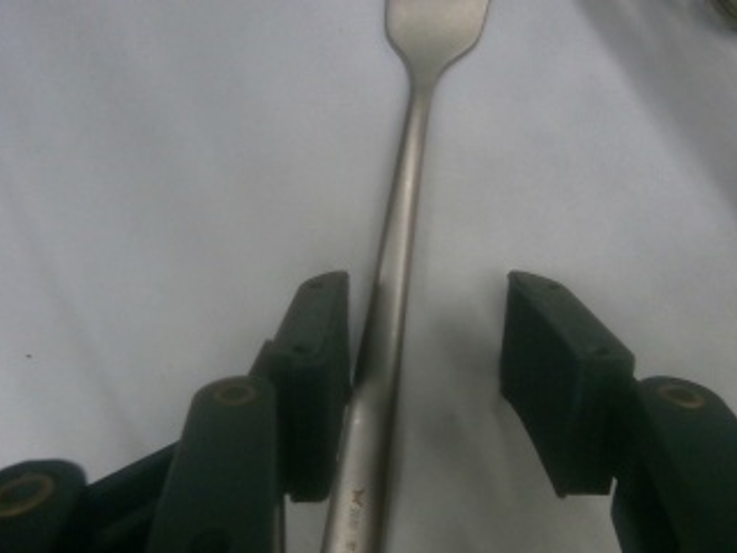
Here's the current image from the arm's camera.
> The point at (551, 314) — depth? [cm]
approx. 7.7cm
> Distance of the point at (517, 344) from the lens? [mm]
approx. 86mm
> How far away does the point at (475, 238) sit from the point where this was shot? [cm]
approx. 11.1cm
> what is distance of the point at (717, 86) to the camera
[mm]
approx. 108mm
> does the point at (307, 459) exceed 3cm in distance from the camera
yes
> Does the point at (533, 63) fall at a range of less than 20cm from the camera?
yes
